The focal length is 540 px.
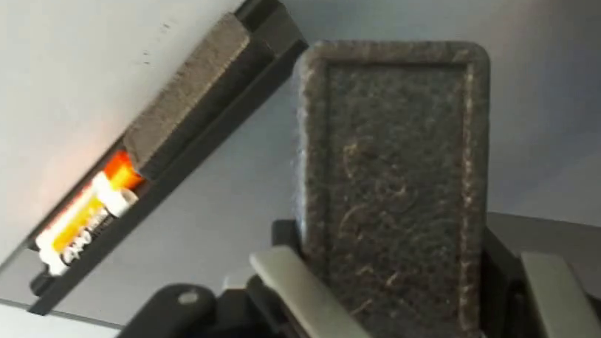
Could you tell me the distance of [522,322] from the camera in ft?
0.424

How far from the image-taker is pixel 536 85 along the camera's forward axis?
0.656 m

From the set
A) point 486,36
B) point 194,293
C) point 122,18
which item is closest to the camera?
point 194,293

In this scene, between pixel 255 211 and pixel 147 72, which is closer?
pixel 147 72

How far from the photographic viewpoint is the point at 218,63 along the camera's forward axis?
399 mm

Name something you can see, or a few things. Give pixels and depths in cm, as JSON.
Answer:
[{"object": "dark grey felt eraser", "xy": [397, 166], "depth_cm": 14.1}, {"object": "dark ledge tray", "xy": [227, 129], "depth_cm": 42.3}]

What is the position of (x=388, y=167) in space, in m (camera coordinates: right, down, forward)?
(0.023, 0.000, 0.141)

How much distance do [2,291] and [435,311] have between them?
0.618 metres

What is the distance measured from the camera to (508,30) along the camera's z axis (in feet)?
1.868

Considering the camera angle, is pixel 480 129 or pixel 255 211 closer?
pixel 480 129

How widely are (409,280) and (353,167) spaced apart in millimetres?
33

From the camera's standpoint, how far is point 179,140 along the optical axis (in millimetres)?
423

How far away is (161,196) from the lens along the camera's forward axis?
456 millimetres

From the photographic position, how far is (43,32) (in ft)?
1.351

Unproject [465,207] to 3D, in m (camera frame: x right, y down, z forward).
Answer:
(0.043, 0.010, 0.142)

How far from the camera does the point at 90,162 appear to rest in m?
0.511

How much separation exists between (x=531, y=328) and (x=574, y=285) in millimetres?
13

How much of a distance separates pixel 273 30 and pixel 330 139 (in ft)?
0.961
